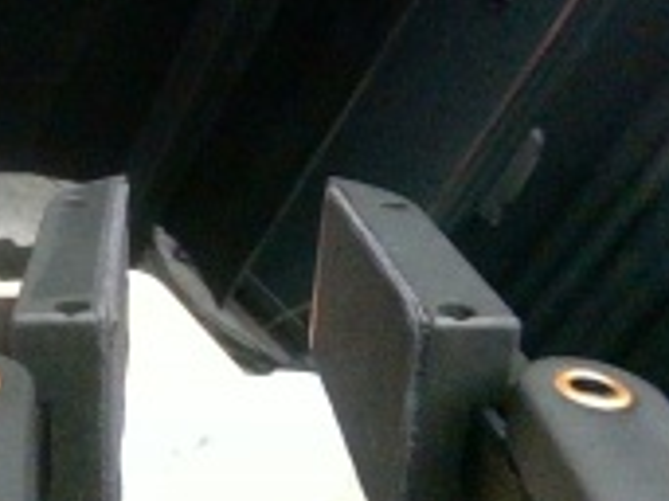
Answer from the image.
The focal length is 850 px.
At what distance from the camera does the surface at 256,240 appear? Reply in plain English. The distance between the lens and the surface at 256,240 is 173 centimetres.
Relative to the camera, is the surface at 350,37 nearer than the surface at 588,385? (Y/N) N
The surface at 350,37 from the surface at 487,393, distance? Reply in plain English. In the real scene, the surface at 350,37 and the surface at 487,393 are separated by 158 centimetres, point to point.
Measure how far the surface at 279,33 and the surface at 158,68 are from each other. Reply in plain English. The distance separating the surface at 279,33 and the surface at 158,68 is roughly 24 centimetres.
